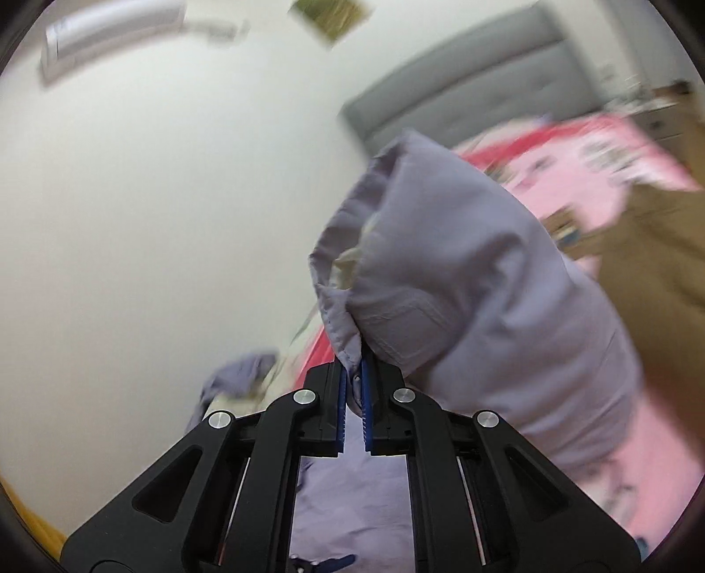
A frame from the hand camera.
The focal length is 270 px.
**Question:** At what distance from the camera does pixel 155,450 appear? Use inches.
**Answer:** 22.3 inches.

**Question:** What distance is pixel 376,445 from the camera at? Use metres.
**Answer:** 0.069 metres.

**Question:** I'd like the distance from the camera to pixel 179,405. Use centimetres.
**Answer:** 67.9 centimetres.

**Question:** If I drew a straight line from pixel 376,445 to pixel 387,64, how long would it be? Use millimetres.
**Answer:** 1809 millimetres.

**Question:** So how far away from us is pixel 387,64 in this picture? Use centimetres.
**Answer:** 124.4 centimetres.

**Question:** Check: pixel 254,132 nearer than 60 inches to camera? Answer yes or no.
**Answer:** Yes.

